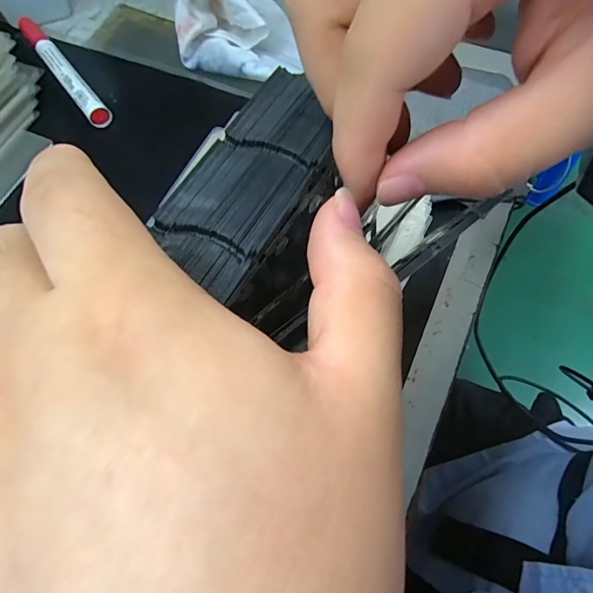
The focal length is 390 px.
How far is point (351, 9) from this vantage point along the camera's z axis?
3.62 inches

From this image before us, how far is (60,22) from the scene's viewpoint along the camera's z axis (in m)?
0.370

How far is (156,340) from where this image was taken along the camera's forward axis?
0.071 metres

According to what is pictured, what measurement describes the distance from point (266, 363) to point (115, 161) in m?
0.372

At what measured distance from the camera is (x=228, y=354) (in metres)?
0.072

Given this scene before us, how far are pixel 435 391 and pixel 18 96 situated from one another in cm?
37.0

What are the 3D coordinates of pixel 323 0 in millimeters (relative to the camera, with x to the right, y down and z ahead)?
(6, -68, 91)

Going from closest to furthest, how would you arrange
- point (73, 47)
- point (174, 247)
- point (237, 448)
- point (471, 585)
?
1. point (237, 448)
2. point (174, 247)
3. point (471, 585)
4. point (73, 47)

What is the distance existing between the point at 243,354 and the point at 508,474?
0.368m

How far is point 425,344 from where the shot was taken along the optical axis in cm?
24.0

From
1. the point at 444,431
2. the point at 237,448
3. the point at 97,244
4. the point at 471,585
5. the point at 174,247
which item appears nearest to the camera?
the point at 237,448

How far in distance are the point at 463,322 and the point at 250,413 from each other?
0.208 m

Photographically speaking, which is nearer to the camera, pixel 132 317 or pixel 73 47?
pixel 132 317

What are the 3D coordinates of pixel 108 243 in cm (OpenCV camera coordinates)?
(-3.8, -1.1, 8.2)

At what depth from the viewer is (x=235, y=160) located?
0.123m

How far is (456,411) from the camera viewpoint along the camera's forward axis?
1.453ft

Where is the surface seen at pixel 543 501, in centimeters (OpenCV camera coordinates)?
(19.5, 16.2, 30.0)

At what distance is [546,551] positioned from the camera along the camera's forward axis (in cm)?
26.1

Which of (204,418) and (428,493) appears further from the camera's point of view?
(428,493)

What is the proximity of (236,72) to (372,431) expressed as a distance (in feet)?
1.071

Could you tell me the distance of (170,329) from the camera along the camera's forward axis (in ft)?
0.238

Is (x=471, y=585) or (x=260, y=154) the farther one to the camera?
(x=471, y=585)

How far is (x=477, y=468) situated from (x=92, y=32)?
53.3 cm
